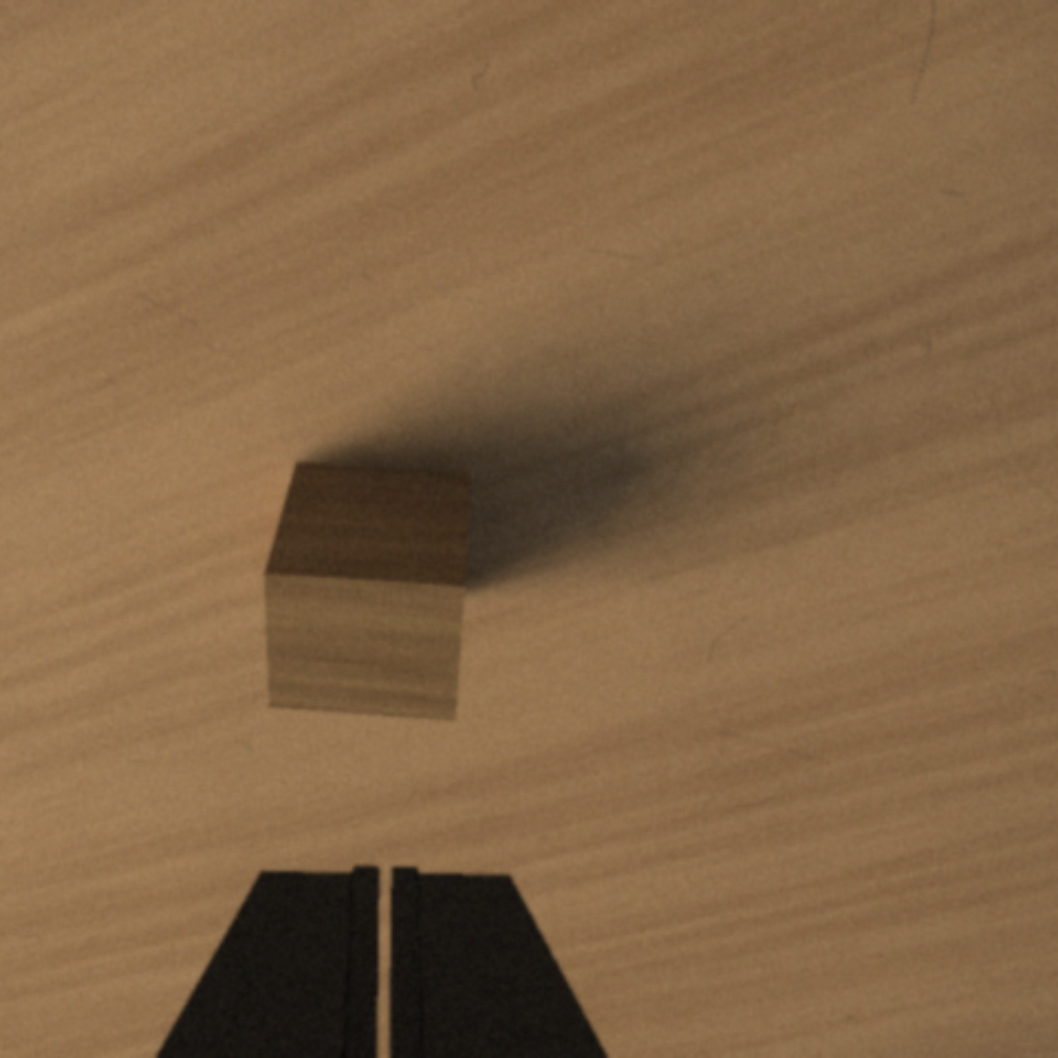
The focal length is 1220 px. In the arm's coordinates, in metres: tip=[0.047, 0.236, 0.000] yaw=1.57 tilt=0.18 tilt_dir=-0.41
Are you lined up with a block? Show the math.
Block: at (369, 591)
Going straight down, the gripper lands at: (416, 594)
Gap right in the image ≈ -0.005 m
Gap up in the image ≈ 0.000 m
Image right, in the arm's axes = (cos(yaw), sin(yaw)) = (cos(1.57), sin(1.57)) = (0.001, 1.000)
Image up, in the arm's axes = (-sin(yaw), cos(yaw)) = (-1.000, 0.001)
Move = gap right × image right + gap up × image up = -0.005 × (0.001, 1.000) + 0.000 × (-1.000, 0.001) = (0.000, -0.005) m
New position = tip + move = (0.047, 0.236) + (0.000, -0.005) = (0.047, 0.231) m
Distance to move = √(0.000² + (-0.005)²) = 0.005 m
Lined up (within 0.02 m)? 0.005 < 0.02, so yes
